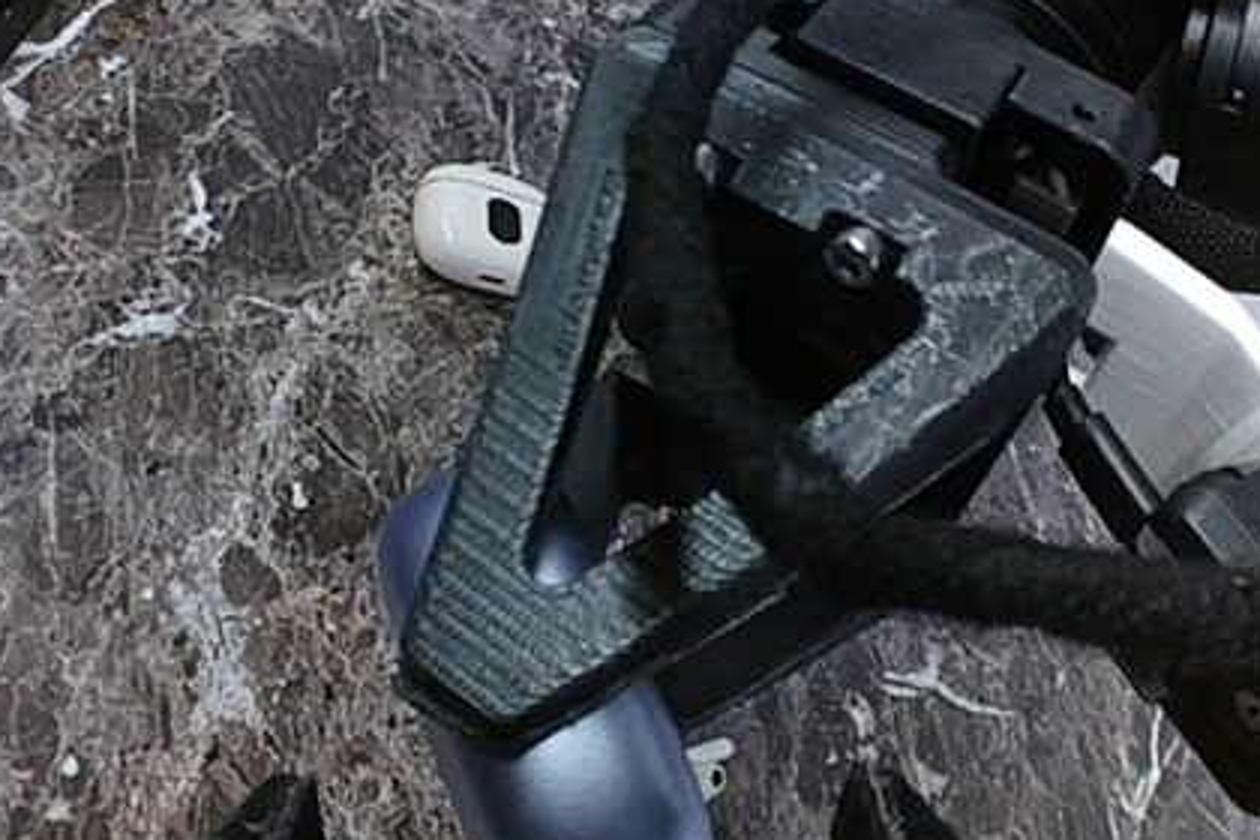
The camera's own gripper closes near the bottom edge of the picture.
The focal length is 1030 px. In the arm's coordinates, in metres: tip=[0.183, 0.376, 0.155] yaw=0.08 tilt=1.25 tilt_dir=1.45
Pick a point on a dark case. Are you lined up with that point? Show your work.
Dark case: pixel (559, 814)
Spot straight below the gripper: (574, 829)
Gap right in the image ≈ -0.001 m
Gap up in the image ≈ 0.001 m
Image right, in the arm's axes = (cos(yaw), sin(yaw)) = (cos(0.08), sin(0.08)) = (0.997, 0.080)
Image up, in the arm's axes = (-sin(yaw), cos(yaw)) = (-0.080, 0.997)
Move = gap right × image right + gap up × image up = -0.001 × (0.997, 0.080) + 0.001 × (-0.080, 0.997) = (-0.001, 0.001) m
Goal = tip + move = (0.183, 0.376) + (-0.001, 0.001) = (0.182, 0.377) m
Length of the move = √((-0.001)² + 0.001²) = 0.001 m
Lined up (within 0.02 m)? 0.001 < 0.02, so yes
